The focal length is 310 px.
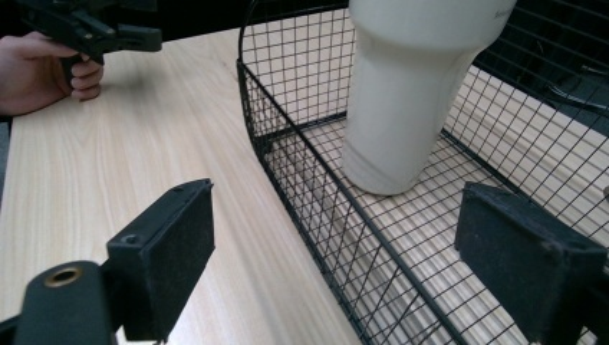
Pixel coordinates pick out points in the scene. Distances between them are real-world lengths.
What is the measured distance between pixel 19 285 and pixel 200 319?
14.0 centimetres

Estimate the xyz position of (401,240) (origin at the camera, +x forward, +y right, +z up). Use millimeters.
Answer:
(262, 82, -58)

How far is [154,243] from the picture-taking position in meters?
0.064

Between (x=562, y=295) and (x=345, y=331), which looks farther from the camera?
(x=345, y=331)

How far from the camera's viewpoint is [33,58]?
13.03 inches

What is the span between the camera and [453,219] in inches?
10.89

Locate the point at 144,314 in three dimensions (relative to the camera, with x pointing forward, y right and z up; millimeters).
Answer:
(66, -34, -30)

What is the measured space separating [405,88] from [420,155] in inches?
2.83

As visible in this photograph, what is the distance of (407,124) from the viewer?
0.225 meters

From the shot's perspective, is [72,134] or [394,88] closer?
[394,88]

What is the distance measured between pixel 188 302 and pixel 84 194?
0.157 meters

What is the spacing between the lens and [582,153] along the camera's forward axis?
346 millimetres

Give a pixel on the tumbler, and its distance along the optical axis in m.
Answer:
(410, 94), 0.206 m

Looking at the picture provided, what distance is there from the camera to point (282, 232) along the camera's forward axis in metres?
0.267

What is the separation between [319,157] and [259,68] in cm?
33.0

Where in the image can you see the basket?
[287, 122]

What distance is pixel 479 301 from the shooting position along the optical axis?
226 mm

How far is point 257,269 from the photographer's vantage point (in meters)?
0.242

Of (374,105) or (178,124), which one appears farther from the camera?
(178,124)
